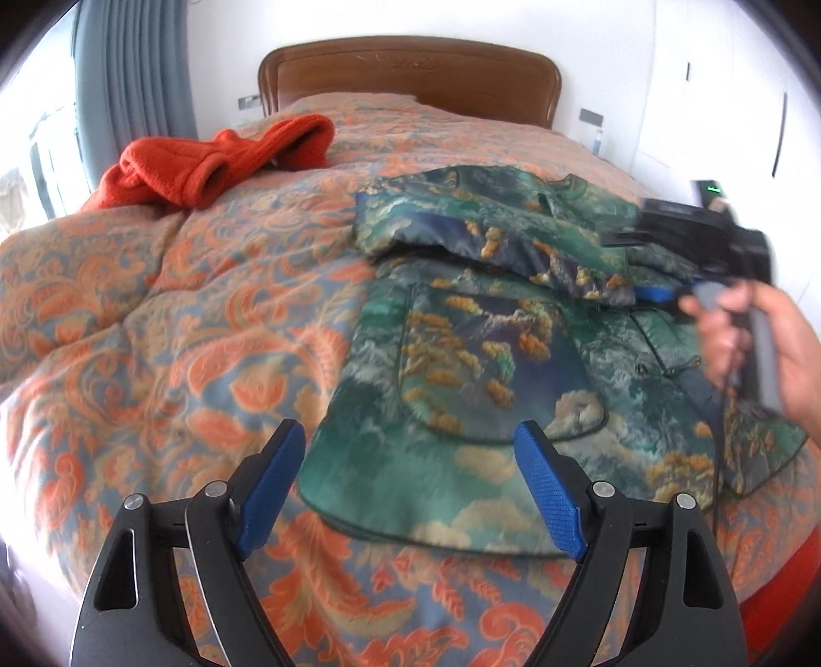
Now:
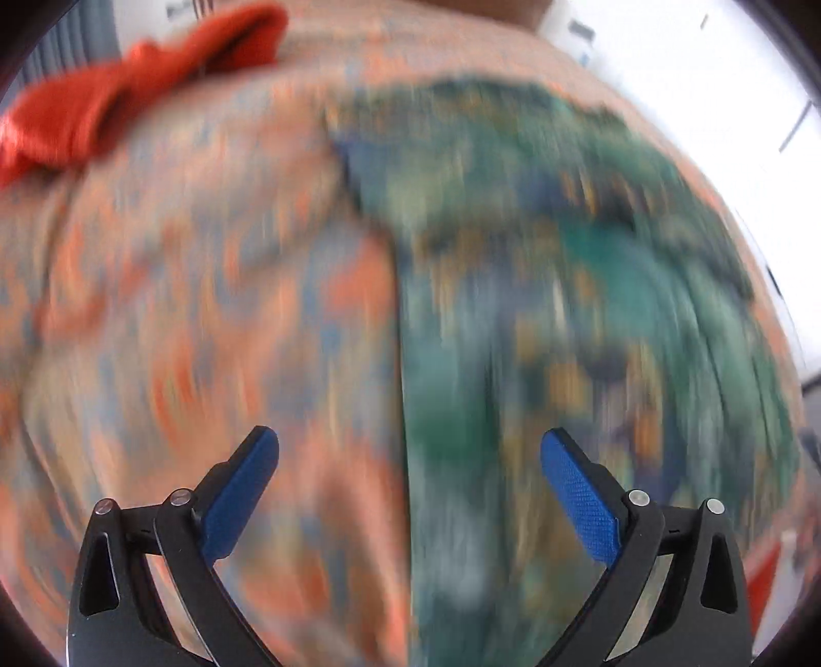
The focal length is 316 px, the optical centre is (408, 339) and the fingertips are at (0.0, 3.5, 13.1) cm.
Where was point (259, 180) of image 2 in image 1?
[308, 226]
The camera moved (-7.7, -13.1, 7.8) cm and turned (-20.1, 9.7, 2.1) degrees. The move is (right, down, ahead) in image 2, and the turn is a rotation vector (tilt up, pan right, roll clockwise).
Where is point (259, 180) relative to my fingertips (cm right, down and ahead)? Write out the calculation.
Match in image 1: (308, 226)
Lens distortion: too large to triangulate
Depth by eye ≈ 19.3 cm
Right of the camera ≈ -11.0 cm
Down from the camera ≈ -11.7 cm
From the fingertips = (right, down, depth) - fingertips = (-11.0, -11.7, 19.3) - (0.0, 3.5, 13.1) = (-11.0, -15.2, 6.2) cm
Is that point where the fingertips would close? no
